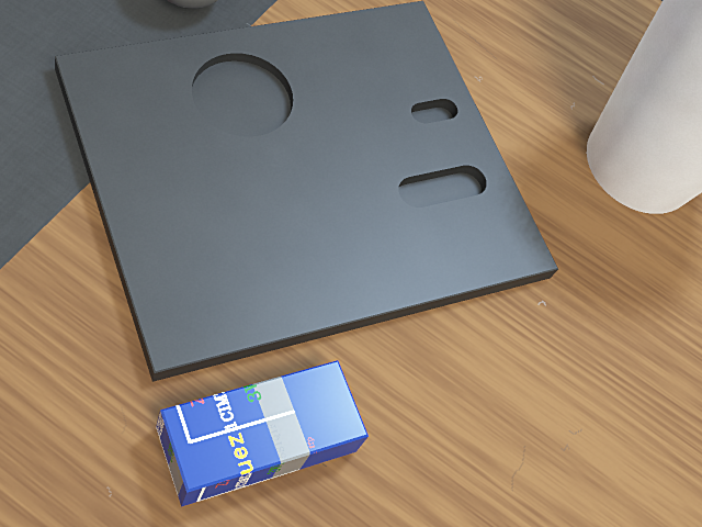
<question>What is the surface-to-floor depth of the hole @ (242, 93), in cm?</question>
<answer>Approx. 0.5 cm</answer>
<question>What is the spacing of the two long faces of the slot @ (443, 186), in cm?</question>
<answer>Approx. 1.5 cm</answer>
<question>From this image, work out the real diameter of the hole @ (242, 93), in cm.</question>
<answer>Approx. 4.4 cm</answer>
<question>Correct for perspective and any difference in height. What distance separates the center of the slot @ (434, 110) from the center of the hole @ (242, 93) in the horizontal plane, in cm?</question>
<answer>Approx. 8.6 cm</answer>
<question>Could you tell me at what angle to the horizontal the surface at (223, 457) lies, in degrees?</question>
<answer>Approx. 0°</answer>
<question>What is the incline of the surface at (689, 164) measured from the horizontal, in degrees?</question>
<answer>Approx. 83°</answer>
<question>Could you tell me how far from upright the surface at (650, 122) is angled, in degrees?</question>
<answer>Approx. 7°</answer>
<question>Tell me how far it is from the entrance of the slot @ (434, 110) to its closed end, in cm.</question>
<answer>Approx. 0.7 cm</answer>
